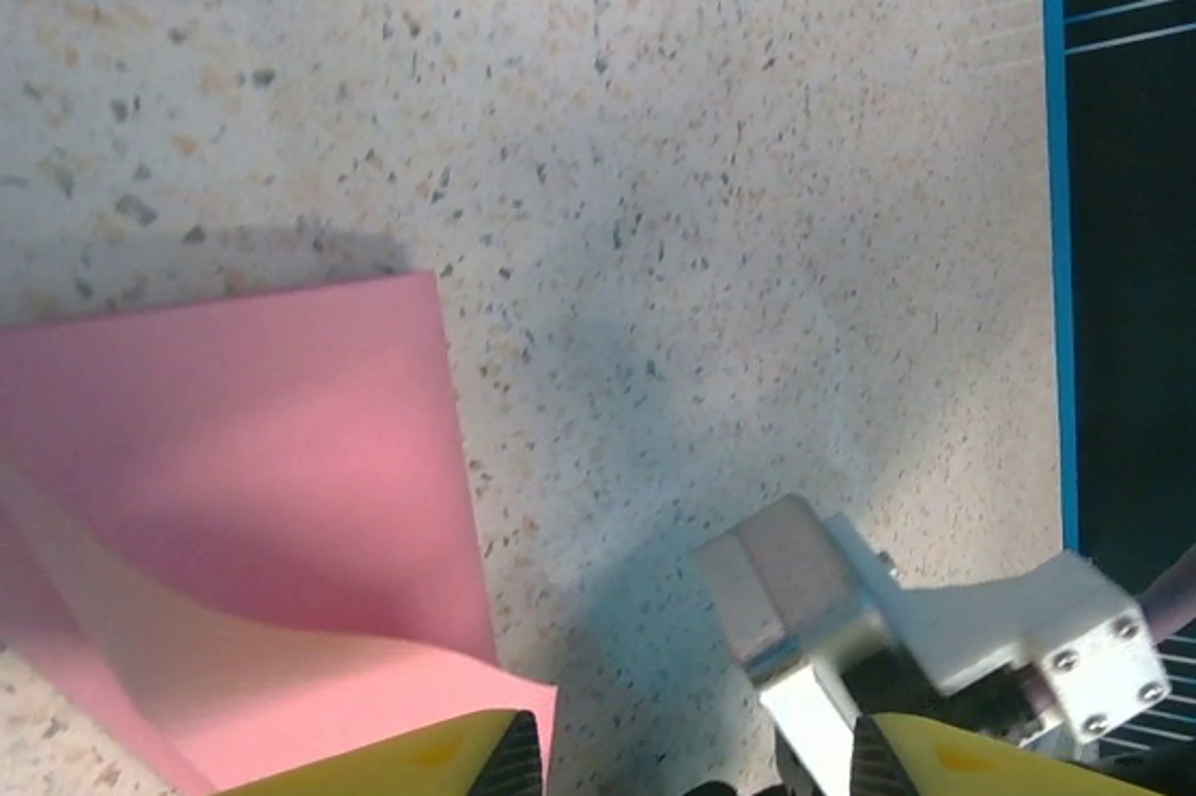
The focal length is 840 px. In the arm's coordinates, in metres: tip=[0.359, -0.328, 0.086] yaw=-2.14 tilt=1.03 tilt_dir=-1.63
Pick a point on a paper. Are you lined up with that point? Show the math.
Paper: pixel (237, 543)
Going straight down, the gripper lands at: (322, 643)
Gap right in the image ≈ -0.014 m
Gap up in the image ≈ 0.018 m
Image right, in the arm's axes = (cos(yaw), sin(yaw)) = (cos(-2.14), sin(-2.14)) = (-0.539, -0.842)
Image up, in the arm's axes = (-sin(yaw), cos(yaw)) = (0.842, -0.539)
Move = gap right × image right + gap up × image up = -0.014 × (-0.539, -0.842) + 0.018 × (0.842, -0.539) = (0.023, 0.002) m
New position = tip + move = (0.359, -0.328) + (0.023, 0.002) = (0.382, -0.326) m
Length of the move = √(0.023² + 0.002²) = 0.023 m
Lined up (within 0.02 m)? 0.023 ≥ 0.02, so no
